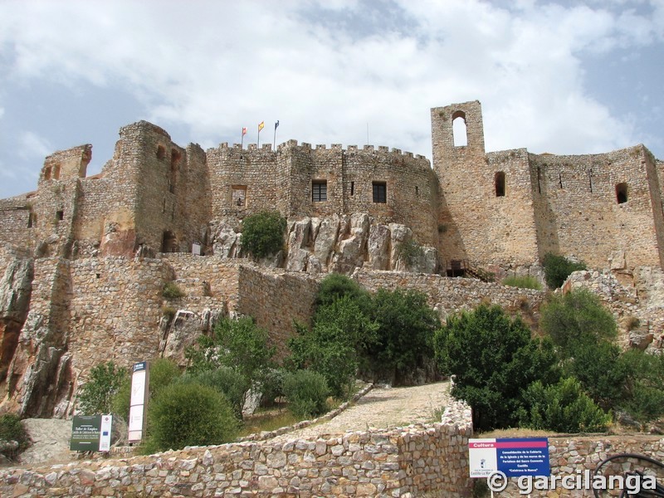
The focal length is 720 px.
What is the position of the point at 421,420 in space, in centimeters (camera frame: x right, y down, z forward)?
(200, 385, 1609)

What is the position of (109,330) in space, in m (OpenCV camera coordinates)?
(-7.30, 2.68, 23.48)

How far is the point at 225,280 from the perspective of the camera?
2431cm

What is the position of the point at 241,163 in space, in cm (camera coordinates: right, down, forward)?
(-514, -486, 4056)

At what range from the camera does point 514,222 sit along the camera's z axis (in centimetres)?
4166

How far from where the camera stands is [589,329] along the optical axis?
86.9 ft

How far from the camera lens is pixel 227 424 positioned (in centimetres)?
1540

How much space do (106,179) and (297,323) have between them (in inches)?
652

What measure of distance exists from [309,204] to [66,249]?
12.7 metres

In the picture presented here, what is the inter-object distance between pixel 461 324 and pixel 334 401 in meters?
4.20

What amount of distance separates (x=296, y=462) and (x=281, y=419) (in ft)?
17.6

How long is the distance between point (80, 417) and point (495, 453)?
29.6 ft

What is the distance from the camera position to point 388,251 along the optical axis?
37312mm

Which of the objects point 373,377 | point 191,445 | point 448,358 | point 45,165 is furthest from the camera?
point 45,165

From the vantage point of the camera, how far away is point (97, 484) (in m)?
12.7

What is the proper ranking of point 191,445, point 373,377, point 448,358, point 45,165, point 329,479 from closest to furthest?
point 329,479 < point 191,445 < point 448,358 < point 373,377 < point 45,165

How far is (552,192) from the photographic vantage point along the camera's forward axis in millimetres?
42906

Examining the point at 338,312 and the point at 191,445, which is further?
the point at 338,312

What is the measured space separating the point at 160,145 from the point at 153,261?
14324 mm

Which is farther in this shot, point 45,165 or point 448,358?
point 45,165

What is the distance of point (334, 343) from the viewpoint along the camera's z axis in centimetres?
2120

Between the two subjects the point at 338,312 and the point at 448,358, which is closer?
the point at 448,358

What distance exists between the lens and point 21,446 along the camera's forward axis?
20062 millimetres
